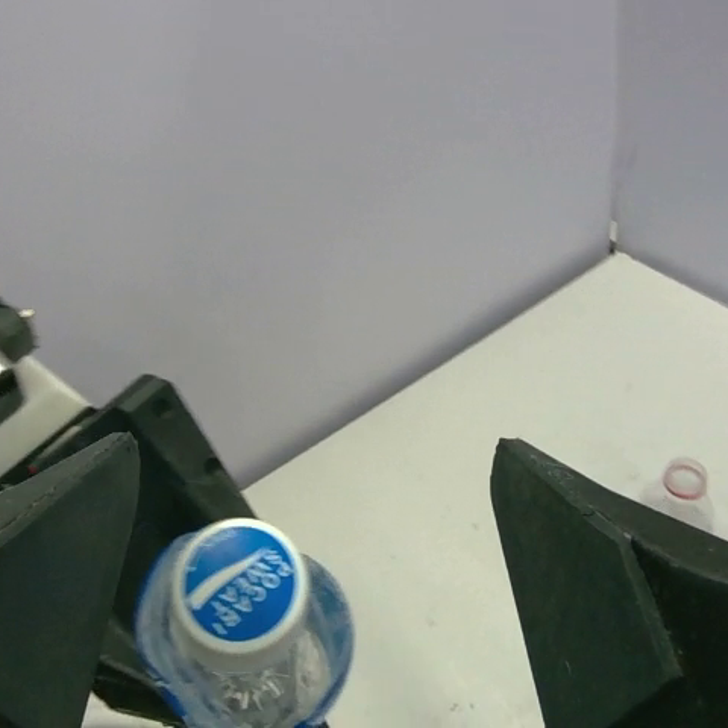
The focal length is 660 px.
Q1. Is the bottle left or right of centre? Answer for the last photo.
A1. Left

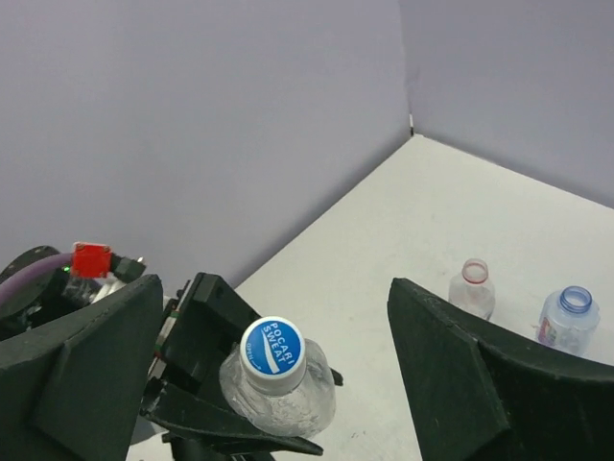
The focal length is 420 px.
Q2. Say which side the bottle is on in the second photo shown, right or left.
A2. Right

